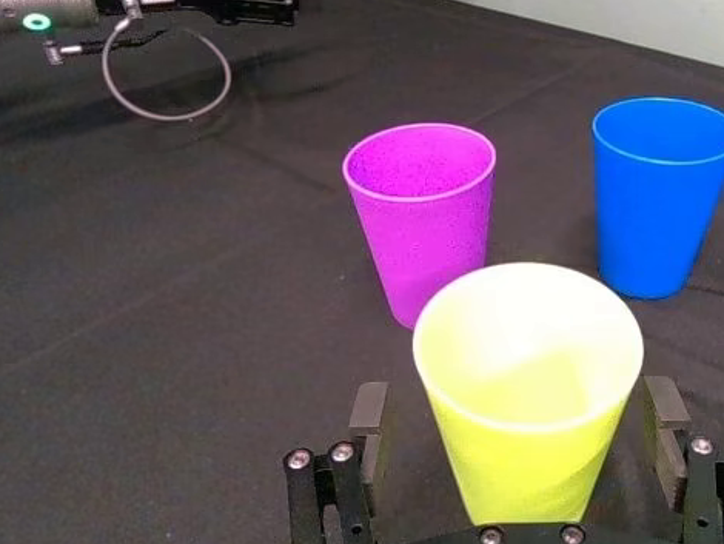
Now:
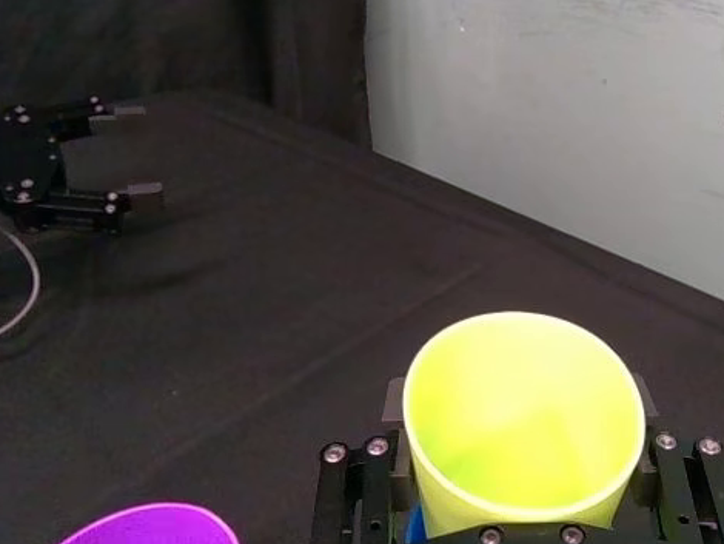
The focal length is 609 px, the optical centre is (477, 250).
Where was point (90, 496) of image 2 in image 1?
[311, 203]
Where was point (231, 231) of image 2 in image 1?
[353, 57]
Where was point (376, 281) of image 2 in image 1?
[488, 81]
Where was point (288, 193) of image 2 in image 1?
[392, 31]
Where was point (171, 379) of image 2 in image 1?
[343, 143]
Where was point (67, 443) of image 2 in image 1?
[280, 177]
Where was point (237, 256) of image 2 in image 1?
[365, 72]
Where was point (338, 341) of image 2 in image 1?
[468, 117]
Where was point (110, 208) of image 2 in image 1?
[288, 1]
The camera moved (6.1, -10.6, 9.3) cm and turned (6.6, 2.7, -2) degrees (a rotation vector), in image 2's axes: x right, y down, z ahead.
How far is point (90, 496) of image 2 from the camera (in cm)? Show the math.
Same point in image 1: (311, 203)
Lens distortion: small
Without the rotation = (311, 203) rotated by (-6.6, -2.7, 2) degrees = (281, 267)
Shift in y = 267 - 496 = -229 px
Pixels from centre = 267 - 250 = 17 px
Depth = (focal length * move down - pixels from centre * move ahead) / shift = (609 * (-10.6) - 17 * 9.3) / (-229) = (-6455.4 - 158.1) / (-229) = -6613.5 / (-229) = 28.9 cm
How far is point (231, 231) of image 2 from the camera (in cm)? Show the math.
Same point in image 1: (353, 57)
Lens distortion: small
Without the rotation = (353, 57) rotated by (-6.6, -2.7, 2) degrees = (332, 126)
Shift in y = 126 - 231 = -105 px
Pixels from centre = 126 - 250 = -124 px
Depth = (focal length * move down - pixels from centre * move ahead) / shift = (609 * (-10.6) - (-124) * 9.3) / (-105) = (-6455.4 - (-1153.2)) / (-105) = -5302.2 / (-105) = 50.5 cm
